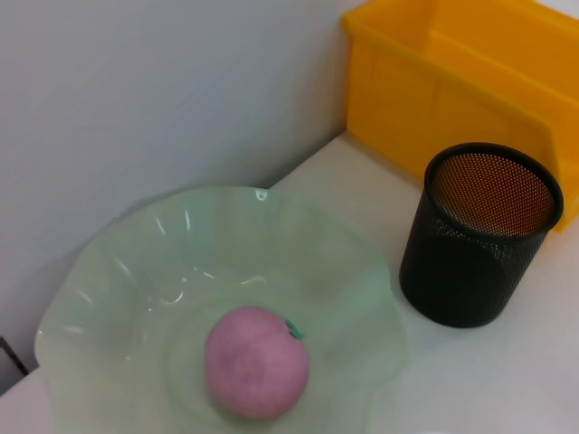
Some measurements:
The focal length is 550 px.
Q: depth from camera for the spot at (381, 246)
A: Approximately 43.9 cm.
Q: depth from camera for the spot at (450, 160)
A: Approximately 36.7 cm.
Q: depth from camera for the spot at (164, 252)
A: Approximately 39.0 cm.
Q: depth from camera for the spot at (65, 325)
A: Approximately 33.9 cm.
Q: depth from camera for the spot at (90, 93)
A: Approximately 31.3 cm.
